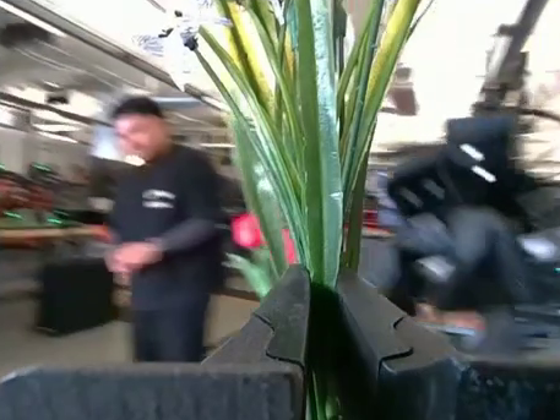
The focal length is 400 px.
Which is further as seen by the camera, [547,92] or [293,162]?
[547,92]

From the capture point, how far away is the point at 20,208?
11.305 ft

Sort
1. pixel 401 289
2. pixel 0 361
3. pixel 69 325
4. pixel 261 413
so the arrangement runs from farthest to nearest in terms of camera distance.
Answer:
pixel 69 325, pixel 0 361, pixel 401 289, pixel 261 413

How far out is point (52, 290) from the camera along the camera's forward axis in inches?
128.22

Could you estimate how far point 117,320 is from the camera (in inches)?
147.64

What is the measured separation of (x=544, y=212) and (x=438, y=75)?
13.458ft

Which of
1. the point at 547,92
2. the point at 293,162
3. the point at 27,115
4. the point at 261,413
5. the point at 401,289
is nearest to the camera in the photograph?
the point at 261,413

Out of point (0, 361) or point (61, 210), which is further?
point (61, 210)

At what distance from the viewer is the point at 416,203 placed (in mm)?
309

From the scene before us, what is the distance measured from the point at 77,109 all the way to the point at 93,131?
0.300 metres

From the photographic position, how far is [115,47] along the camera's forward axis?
3.983 metres

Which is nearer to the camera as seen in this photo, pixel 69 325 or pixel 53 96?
pixel 69 325

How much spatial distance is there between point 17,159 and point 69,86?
0.983 metres

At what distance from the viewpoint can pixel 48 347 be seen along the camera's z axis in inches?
117.23

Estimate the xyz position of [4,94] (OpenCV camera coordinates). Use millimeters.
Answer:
(-2993, -1248, 4304)

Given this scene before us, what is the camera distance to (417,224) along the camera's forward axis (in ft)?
0.974

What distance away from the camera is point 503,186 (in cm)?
29.0

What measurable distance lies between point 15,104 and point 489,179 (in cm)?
521.1

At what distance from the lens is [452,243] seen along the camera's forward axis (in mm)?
270

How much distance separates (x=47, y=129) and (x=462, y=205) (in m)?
5.128

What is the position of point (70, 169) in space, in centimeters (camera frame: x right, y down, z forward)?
(-234.1, -44.9, 443.3)

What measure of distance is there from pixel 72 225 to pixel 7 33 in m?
2.079

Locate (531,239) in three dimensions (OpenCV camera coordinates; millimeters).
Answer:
(165, 19, 258)
